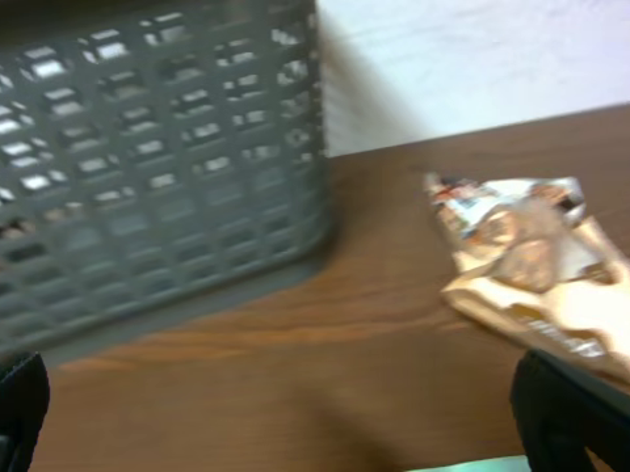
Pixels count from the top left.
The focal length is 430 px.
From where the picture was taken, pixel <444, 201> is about 14.8 inches away.
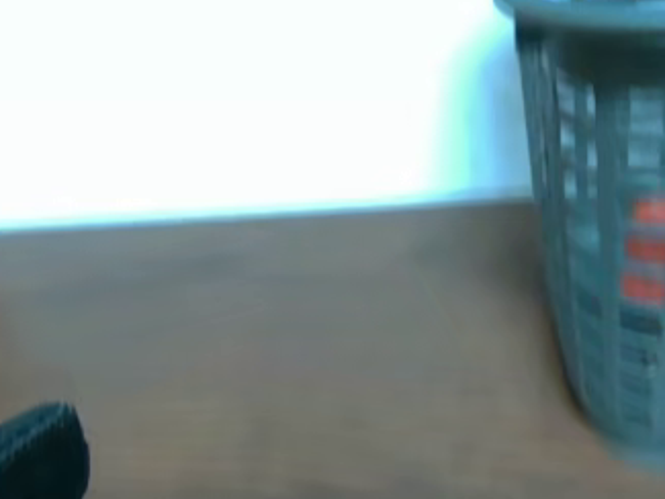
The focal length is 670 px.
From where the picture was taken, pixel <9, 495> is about 3.4 inches away.
